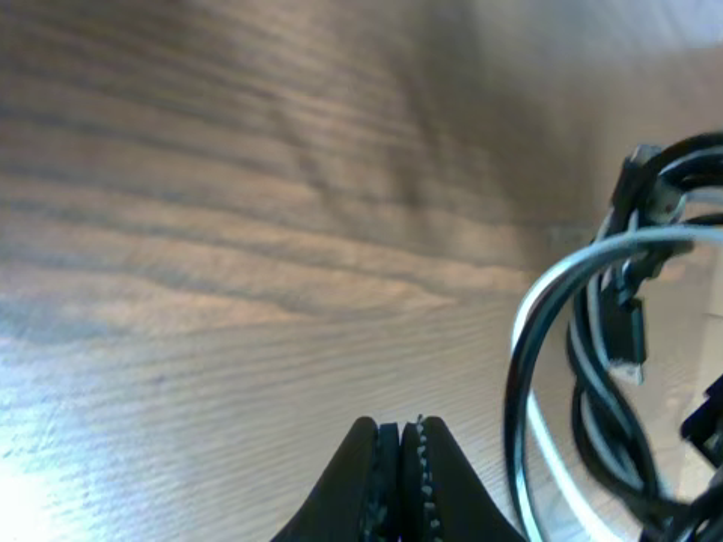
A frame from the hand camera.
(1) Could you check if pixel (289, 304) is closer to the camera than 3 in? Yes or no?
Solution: no
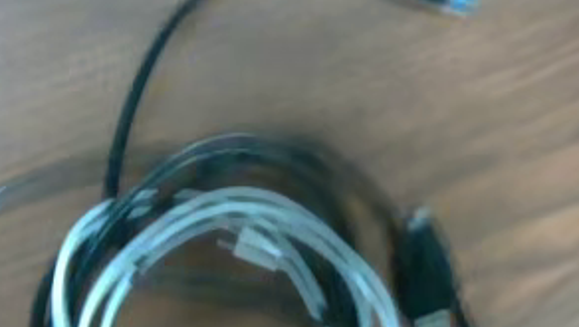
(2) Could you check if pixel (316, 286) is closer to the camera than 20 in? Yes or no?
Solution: yes
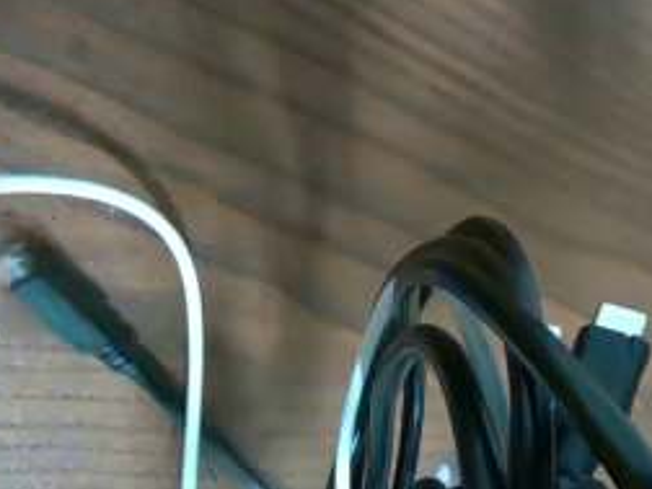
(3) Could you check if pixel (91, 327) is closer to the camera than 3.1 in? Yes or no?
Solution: no
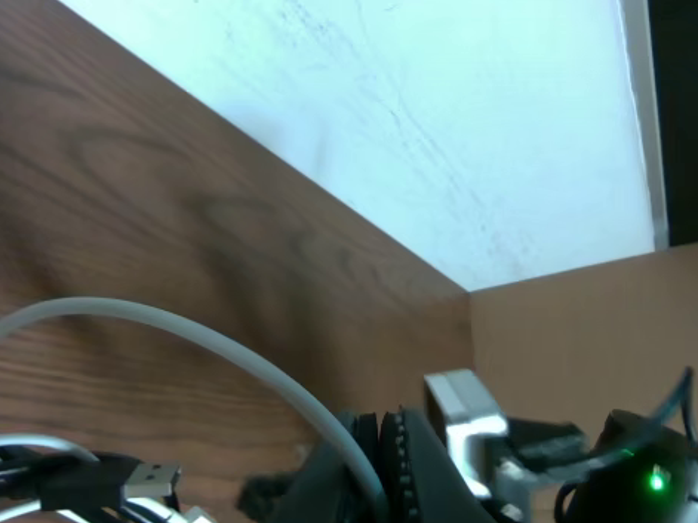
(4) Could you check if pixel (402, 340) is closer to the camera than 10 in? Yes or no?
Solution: no
